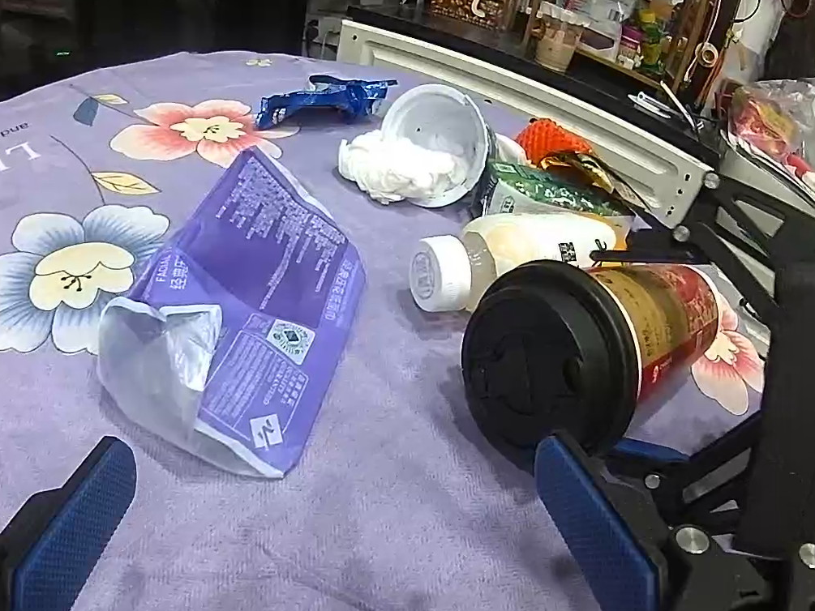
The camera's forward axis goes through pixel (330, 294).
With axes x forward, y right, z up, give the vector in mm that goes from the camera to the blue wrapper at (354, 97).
[455, 18, 190]
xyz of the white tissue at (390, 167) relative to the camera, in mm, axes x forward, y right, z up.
[350, 39, 92]
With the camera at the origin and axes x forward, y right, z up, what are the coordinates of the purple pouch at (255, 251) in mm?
[241, -40, 21]
